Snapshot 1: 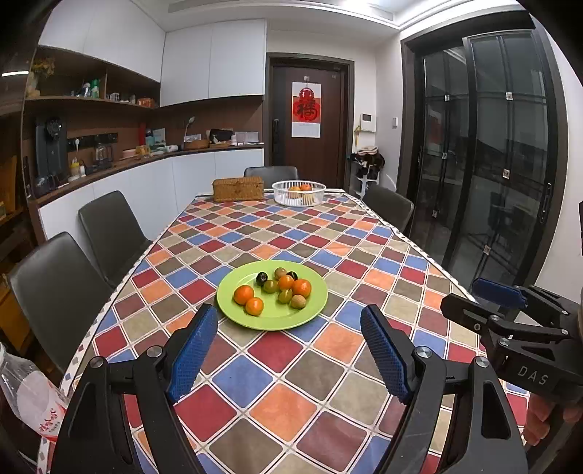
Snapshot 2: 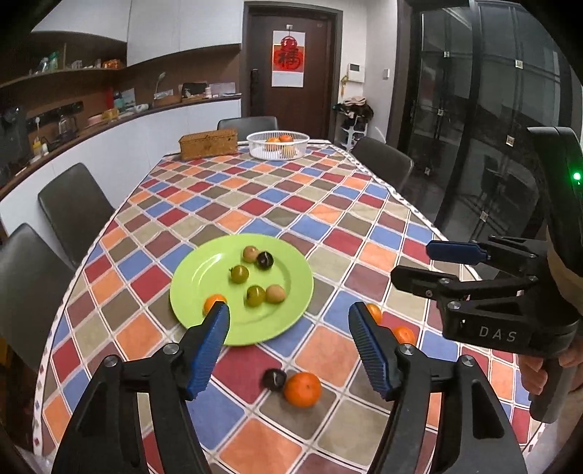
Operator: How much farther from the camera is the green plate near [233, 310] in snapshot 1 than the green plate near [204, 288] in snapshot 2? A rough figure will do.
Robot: 0.06 meters.
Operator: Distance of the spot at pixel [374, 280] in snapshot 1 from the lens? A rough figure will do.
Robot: About 0.51 meters.
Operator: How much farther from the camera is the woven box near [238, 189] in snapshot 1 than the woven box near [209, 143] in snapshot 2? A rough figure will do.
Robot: 0.22 meters.
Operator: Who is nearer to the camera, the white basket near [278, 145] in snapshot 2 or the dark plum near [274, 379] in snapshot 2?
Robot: The dark plum.
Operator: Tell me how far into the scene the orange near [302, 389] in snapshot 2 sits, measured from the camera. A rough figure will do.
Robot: About 0.20 meters.
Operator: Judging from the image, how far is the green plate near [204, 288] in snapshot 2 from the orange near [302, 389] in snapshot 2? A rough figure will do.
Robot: About 0.21 meters.
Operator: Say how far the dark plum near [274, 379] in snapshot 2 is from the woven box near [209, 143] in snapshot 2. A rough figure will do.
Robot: About 0.91 meters.
